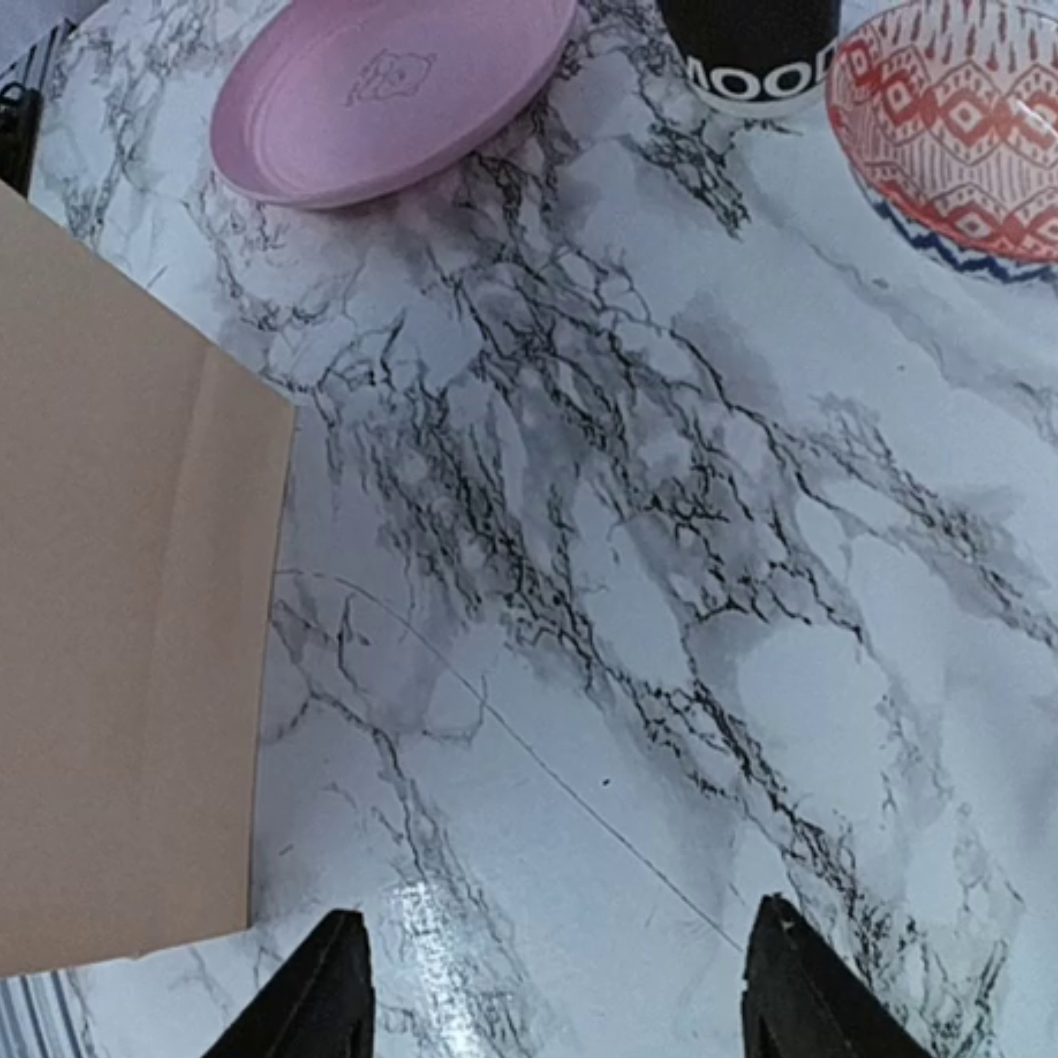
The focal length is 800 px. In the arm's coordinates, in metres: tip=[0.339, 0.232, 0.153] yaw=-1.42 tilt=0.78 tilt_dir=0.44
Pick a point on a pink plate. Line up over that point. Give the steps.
Pink plate: pixel (356, 97)
Going straight down, the gripper lands at: (683, 848)
Error right in the picture ≈ -0.136 m
Error up in the picture ≈ 0.337 m
Picture right, in the arm's axes = (cos(yaw), sin(yaw)) = (cos(-1.42), sin(-1.42)) = (0.150, -0.989)
Picture up, in the arm's axes = (-sin(yaw), cos(yaw)) = (0.989, 0.150)
Move = error right * picture right + error up * picture up = -0.136 * (0.150, -0.989) + 0.337 * (0.989, 0.150) = (0.313, 0.185) m
Target = tip + move = (0.339, 0.232) + (0.313, 0.185) = (0.652, 0.417) m
Distance to move = sqrt(0.313^2 + 0.185^2) = 0.364 m
Already lined up (within 0.02 m)? 0.364 >= 0.02, so no
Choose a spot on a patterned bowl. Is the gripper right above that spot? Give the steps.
Patterned bowl: pixel (996, 132)
Going straight down, the gripper lands at: (683, 848)
Error right in the picture ≈ 0.140 m
Error up in the picture ≈ 0.237 m
Picture right, in the arm's axes = (cos(yaw), sin(yaw)) = (cos(-1.42), sin(-1.42)) = (0.150, -0.989)
Picture up, in the arm's axes = (-sin(yaw), cos(yaw)) = (0.989, 0.150)
Move = error right * picture right + error up * picture up = 0.140 * (0.150, -0.989) + 0.237 * (0.989, 0.150) = (0.255, -0.103) m
Target = tip + move = (0.339, 0.232) + (0.255, -0.103) = (0.594, 0.129) m
Distance to move = sqrt(0.255^2 + (-0.103)^2) = 0.275 m
Lined up (within 0.02 m)? 0.275 >= 0.02, so no
